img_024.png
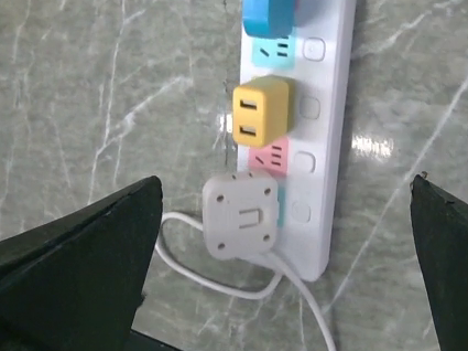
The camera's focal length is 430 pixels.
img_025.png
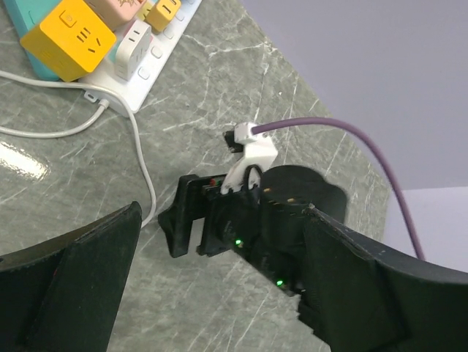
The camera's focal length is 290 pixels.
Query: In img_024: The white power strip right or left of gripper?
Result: Right
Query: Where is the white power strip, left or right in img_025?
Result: Left
